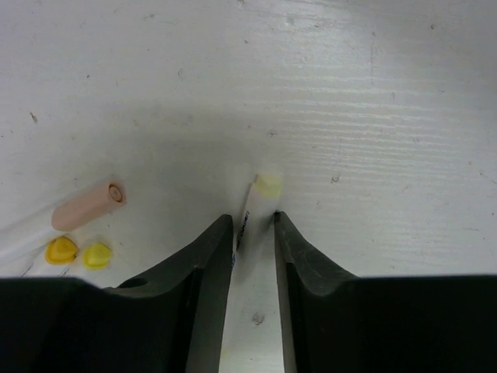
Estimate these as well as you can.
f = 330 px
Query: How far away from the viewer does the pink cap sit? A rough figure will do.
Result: 14 cm
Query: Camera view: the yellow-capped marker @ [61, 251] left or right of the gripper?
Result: Left
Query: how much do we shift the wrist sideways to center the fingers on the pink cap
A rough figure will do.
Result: Left by 6 cm
